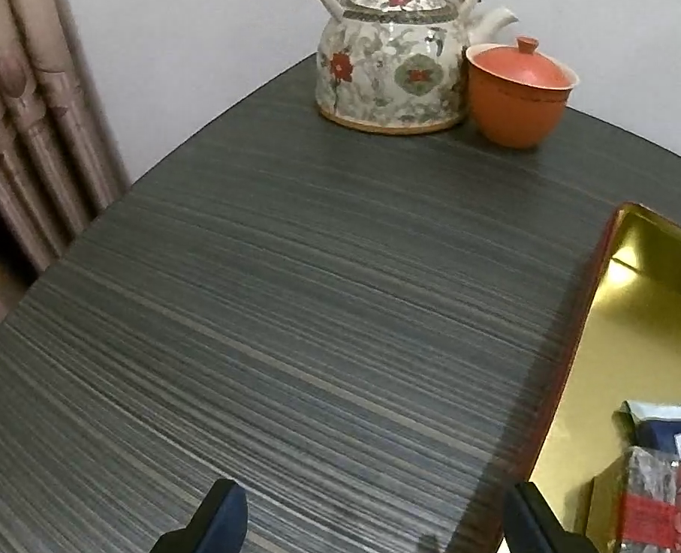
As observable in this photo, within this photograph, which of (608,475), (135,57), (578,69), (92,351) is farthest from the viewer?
(135,57)

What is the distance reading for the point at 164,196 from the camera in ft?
1.03

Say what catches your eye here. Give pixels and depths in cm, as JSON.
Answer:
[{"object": "orange lidded cup", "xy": [518, 91], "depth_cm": 29.2}, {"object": "grey bar", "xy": [646, 518], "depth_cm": 12.4}, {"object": "teapot", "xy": [394, 61], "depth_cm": 31.0}, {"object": "tin", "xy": [612, 338], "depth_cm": 21.7}]

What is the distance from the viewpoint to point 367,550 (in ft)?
0.52

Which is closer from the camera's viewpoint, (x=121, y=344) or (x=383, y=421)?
(x=383, y=421)

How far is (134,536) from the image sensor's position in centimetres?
16.1

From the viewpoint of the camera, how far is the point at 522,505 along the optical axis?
0.09 meters

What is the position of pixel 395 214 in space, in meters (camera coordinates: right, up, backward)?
(0.034, 0.040, -0.288)

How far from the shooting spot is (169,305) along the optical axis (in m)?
0.24

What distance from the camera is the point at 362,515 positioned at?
0.548 feet

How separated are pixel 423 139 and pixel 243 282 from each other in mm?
188

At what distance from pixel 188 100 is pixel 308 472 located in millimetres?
640

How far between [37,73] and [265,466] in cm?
80.2

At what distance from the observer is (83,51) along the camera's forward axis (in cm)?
67.3

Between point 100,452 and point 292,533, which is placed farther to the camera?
point 100,452

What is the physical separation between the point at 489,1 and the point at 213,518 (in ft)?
1.53

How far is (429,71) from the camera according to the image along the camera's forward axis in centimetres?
31.6

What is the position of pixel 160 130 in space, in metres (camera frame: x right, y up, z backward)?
(-0.311, 0.264, -0.739)
